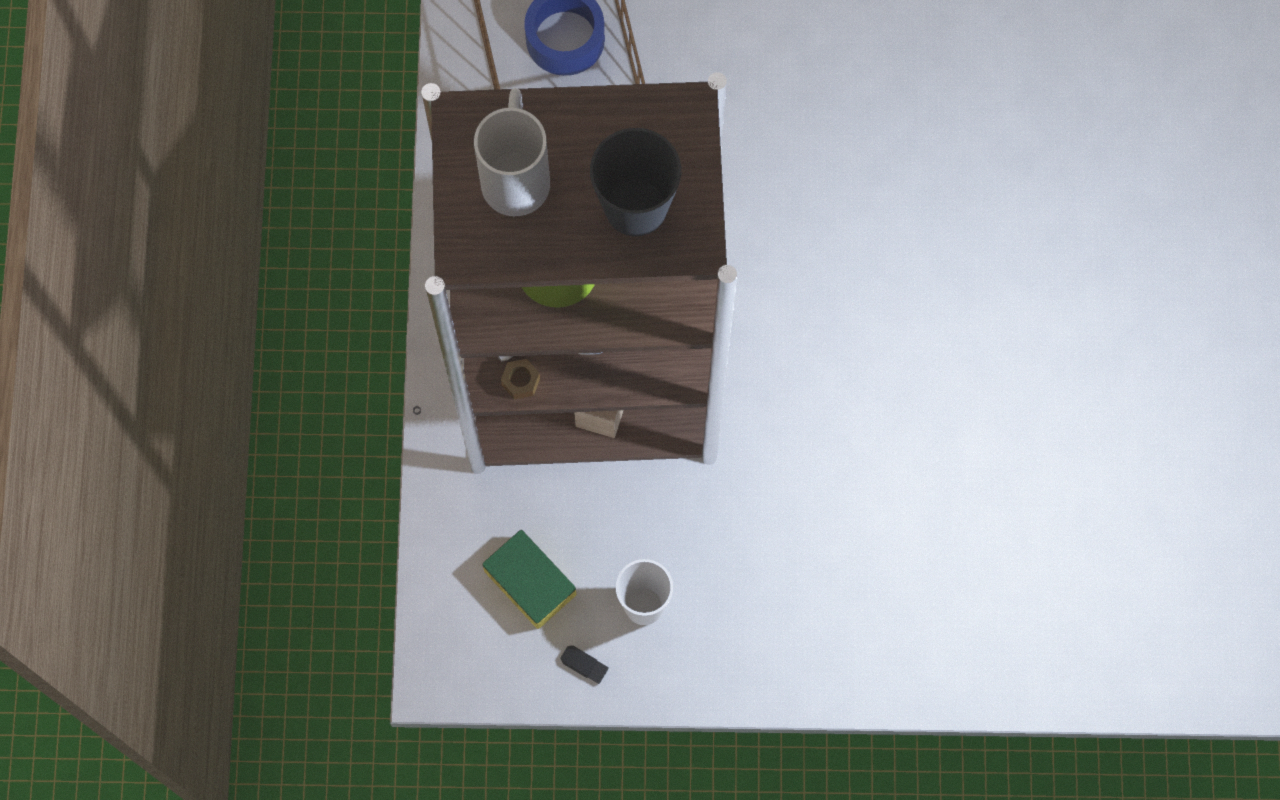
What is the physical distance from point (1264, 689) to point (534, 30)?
3.961 feet

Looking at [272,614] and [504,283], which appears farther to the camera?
[272,614]

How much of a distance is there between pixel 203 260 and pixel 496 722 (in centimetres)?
96.3

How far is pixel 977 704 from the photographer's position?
3.063 meters

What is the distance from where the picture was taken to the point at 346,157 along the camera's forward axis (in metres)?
4.256

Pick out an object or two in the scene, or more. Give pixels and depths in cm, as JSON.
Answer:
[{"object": "cup", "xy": [635, 179], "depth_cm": 250.7}]

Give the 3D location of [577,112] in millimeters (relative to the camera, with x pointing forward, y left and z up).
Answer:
(2531, 61, 282)

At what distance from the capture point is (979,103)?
10.748 feet

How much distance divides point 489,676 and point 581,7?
862 millimetres

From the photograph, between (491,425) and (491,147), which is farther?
(491,425)

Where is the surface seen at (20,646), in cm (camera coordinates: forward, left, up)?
(263.6, 63.3, -25.2)

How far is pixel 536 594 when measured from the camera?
3060 millimetres

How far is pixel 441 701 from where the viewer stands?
3064 millimetres

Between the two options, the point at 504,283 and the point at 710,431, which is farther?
the point at 710,431

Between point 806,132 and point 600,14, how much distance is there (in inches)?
11.81

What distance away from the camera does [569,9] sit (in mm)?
3303

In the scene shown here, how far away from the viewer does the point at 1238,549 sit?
10.220ft

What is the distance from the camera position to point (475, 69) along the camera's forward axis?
3289mm
